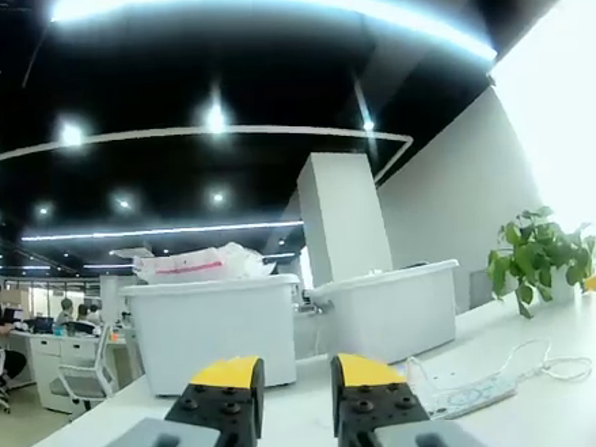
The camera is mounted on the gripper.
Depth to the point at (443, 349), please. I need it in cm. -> 65.2 cm.
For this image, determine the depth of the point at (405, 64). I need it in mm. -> 2284 mm.
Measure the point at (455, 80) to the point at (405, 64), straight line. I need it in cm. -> 67.4 cm.
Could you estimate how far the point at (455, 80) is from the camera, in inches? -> 95.9 in.
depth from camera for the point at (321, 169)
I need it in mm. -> 3215 mm.
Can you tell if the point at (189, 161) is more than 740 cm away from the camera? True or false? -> False.
